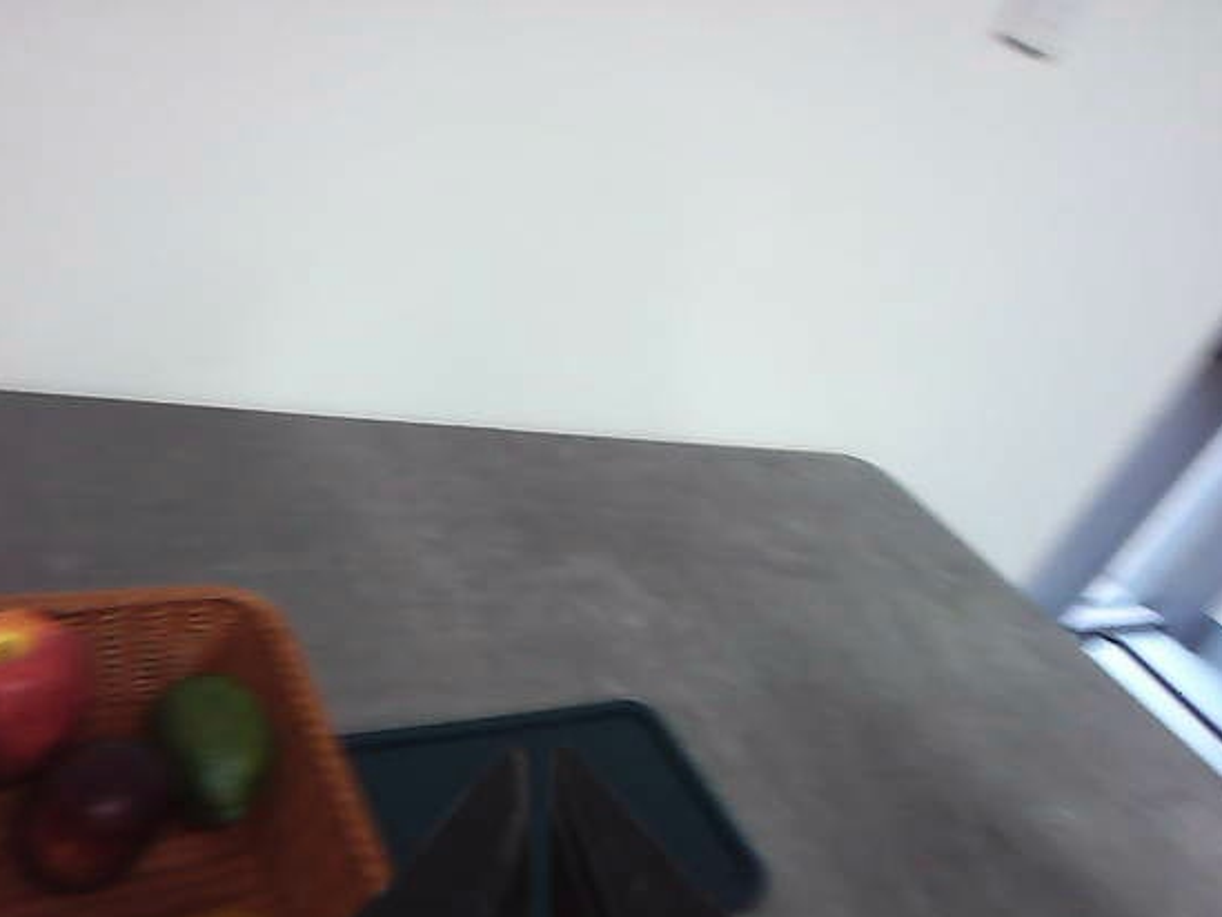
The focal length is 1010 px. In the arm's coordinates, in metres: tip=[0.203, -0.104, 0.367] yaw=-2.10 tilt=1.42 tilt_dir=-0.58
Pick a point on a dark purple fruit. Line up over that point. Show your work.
Dark purple fruit: pixel (101, 802)
Where the gripper would land: below the image
Offset right in the image: about -0.107 m
Offset up in the image: about 0.225 m
Image right, in the arm's axes = (cos(yaw), sin(yaw)) = (cos(-2.10), sin(-2.10)) = (-0.505, -0.863)
Image up, in the arm's axes = (-sin(yaw), cos(yaw)) = (0.863, -0.505)
Move = offset right * image right + offset up * image up = -0.107 * (-0.505, -0.863) + 0.225 * (0.863, -0.505) = (0.248, -0.021) m
Goal = tip + move = (0.203, -0.104) + (0.248, -0.021) = (0.451, -0.125) m
Distance to move = sqrt(0.248^2 + (-0.021)^2) = 0.249 m
Lined up already (within 0.02 m)? 0.249 >= 0.02, so no
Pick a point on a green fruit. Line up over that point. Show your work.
Green fruit: pixel (208, 722)
Where the gripper would land: below the image
Offset right in the image: about -0.080 m
Offset up in the image: about 0.285 m
Image right, in the arm's axes = (cos(yaw), sin(yaw)) = (cos(-2.10), sin(-2.10)) = (-0.505, -0.863)
Image up, in the arm's axes = (-sin(yaw), cos(yaw)) = (0.863, -0.505)
Move = offset right * image right + offset up * image up = -0.080 * (-0.505, -0.863) + 0.285 * (0.863, -0.505) = (0.286, -0.075) m
Goal = tip + move = (0.203, -0.104) + (0.286, -0.075) = (0.489, -0.179) m
Distance to move = sqrt(0.286^2 + (-0.075)^2) = 0.296 m
Lined up already (within 0.02 m)? 0.296 >= 0.02, so no
